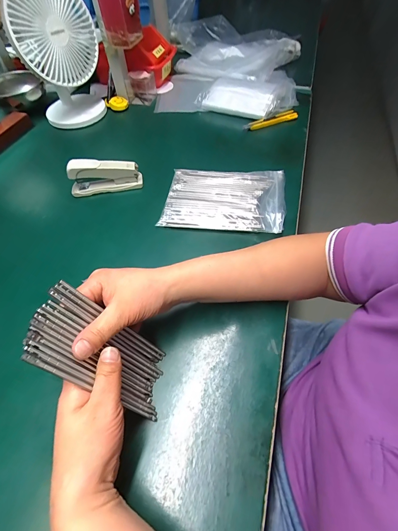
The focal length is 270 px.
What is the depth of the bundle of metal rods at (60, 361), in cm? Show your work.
Endpoints: (32, 315), (160, 376)
Real size ~ 13.1 cm
Apparent size = sqrt((160 - 32)**2 + (376 - 315)**2) = 142 px
Depth = focal length * real size / apparent size = 270 * 13.1 / 142 = 24.9 cm
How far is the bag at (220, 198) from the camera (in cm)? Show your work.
Endpoints: (167, 195), (285, 203)
Real size ~ 19.3 cm
Apparent size = sqrt((285 - 167)**2 + (203 - 195)**2) = 118 px
Depth = focal length * real size / apparent size = 270 * 19.3 / 118 = 44.2 cm
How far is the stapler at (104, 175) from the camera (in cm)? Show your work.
Endpoints: (67, 176), (138, 168)
Real size ~ 12.4 cm
Apparent size = sqrt((138 - 67)**2 + (176 - 168)**2) = 71 px
Depth = focal length * real size / apparent size = 270 * 12.4 / 71 = 47.2 cm
